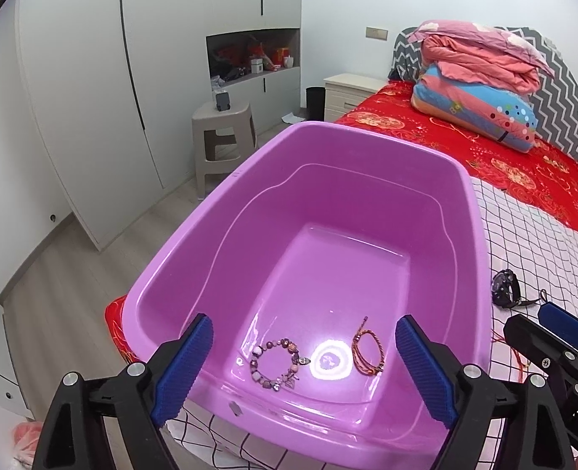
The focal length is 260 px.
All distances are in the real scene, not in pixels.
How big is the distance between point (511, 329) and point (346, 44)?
2251 mm

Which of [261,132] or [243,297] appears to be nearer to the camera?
[243,297]

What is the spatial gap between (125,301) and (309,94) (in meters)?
2.174

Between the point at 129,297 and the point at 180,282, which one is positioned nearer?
the point at 129,297

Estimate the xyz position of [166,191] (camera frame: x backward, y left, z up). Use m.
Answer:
(-1.433, 0.748, 0.271)

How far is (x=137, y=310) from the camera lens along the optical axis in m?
0.154

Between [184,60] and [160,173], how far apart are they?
66.3 centimetres

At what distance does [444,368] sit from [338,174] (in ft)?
1.131

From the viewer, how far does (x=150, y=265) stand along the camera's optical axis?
17.9 cm

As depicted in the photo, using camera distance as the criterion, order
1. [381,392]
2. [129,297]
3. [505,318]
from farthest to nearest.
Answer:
1. [505,318]
2. [381,392]
3. [129,297]

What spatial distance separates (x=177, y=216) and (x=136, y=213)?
26.9 cm

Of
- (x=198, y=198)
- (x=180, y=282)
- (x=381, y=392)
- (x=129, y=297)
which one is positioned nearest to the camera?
(x=129, y=297)

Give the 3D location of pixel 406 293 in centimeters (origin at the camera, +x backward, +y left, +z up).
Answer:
(-35.3, -17.7, -8.7)

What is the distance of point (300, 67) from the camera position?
197.9 cm

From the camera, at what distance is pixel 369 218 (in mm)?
405

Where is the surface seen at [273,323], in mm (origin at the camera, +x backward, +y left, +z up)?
(-334, 22, -120)

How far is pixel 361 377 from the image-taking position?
0.915 ft

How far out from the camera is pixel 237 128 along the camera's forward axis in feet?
3.805

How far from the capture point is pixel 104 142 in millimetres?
956

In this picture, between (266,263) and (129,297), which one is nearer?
(129,297)

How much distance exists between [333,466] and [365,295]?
0.245m

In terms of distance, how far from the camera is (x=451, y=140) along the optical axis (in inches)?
31.48

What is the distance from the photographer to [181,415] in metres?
0.249
